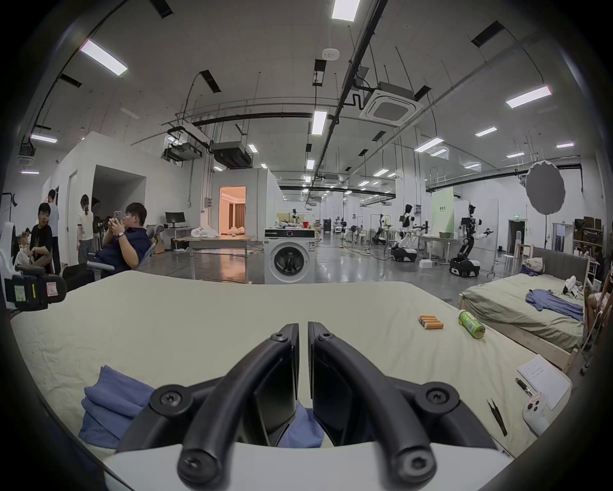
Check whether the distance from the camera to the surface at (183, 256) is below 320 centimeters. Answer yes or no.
No
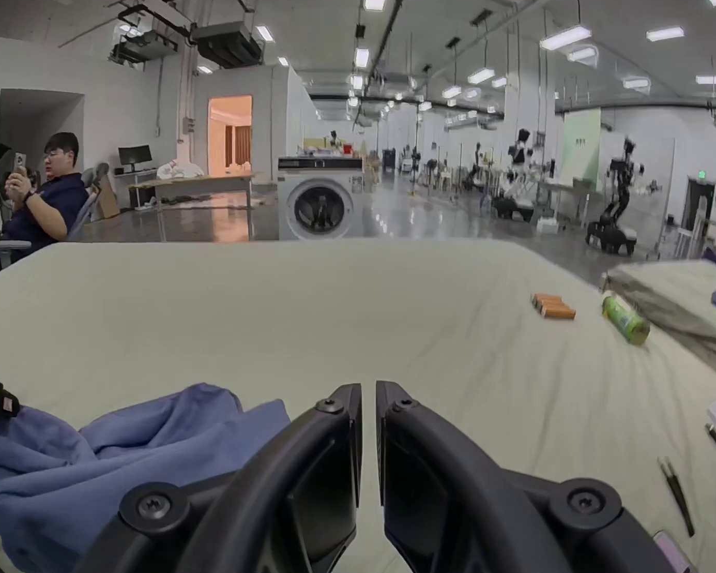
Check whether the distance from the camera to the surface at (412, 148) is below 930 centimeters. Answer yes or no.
Yes
